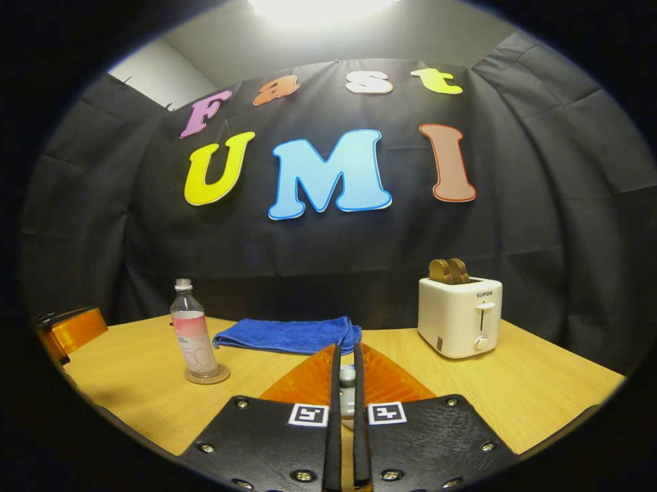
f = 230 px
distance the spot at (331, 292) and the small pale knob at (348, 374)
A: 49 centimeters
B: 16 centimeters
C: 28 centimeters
A
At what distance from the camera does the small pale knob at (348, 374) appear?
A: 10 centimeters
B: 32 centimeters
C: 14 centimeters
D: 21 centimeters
A
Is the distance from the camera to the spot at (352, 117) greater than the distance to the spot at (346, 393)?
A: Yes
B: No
A
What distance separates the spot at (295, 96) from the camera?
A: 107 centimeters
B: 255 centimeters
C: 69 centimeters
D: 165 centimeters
C
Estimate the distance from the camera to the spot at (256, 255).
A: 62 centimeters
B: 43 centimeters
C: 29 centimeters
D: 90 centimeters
A
